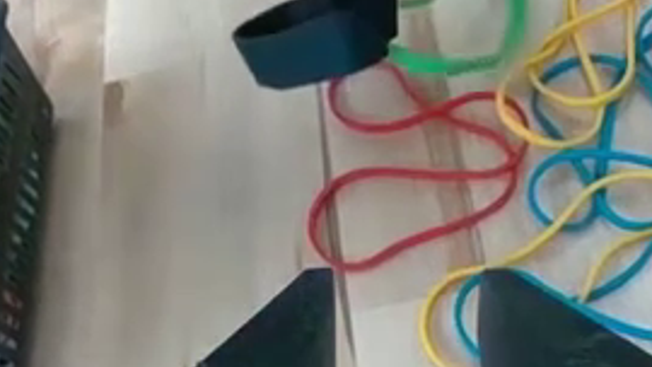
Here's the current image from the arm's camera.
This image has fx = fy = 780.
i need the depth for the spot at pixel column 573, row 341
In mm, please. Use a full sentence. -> In this image, the depth of the spot at pixel column 573, row 341 is roughly 81 mm.
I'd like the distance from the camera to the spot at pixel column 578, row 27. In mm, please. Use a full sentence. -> The spot at pixel column 578, row 27 sits 255 mm from the camera.
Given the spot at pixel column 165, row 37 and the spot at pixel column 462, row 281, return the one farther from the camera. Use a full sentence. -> Between the spot at pixel column 462, row 281 and the spot at pixel column 165, row 37, the one that lies farther from the camera is the spot at pixel column 165, row 37.
